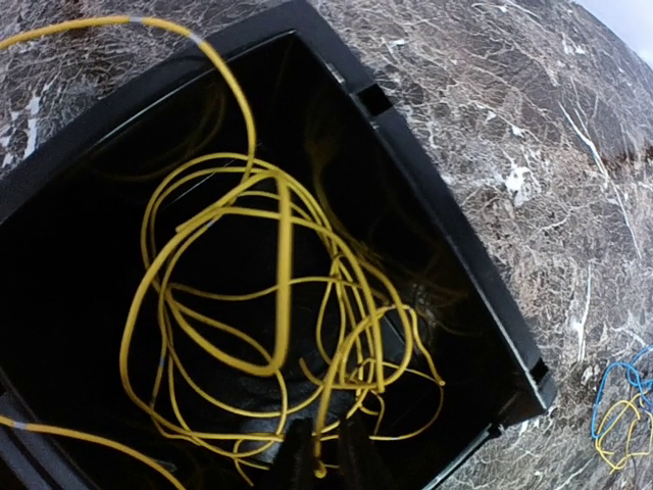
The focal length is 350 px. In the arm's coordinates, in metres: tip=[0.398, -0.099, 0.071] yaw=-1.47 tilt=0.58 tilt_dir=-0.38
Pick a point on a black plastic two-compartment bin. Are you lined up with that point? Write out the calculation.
Black plastic two-compartment bin: at (71, 267)
Spot straight below the gripper: (292, 386)
Offset right in the picture ≈ -0.085 m
Offset up in the picture ≈ 0.049 m
Picture right, in the arm's axes = (cos(yaw), sin(yaw)) = (cos(-1.47), sin(-1.47)) = (0.101, -0.995)
Picture up, in the arm's axes = (-sin(yaw), cos(yaw)) = (0.995, 0.101)
Move = offset right * picture right + offset up * picture up = -0.085 * (0.101, -0.995) + 0.049 * (0.995, 0.101) = (0.040, 0.090) m
New position = tip + move = (0.398, -0.099) + (0.040, 0.090) = (0.438, -0.009) m
Distance to move = sqrt(0.040^2 + 0.090^2) = 0.098 m
Lined up (within 0.02 m)? 0.098 >= 0.02, so no
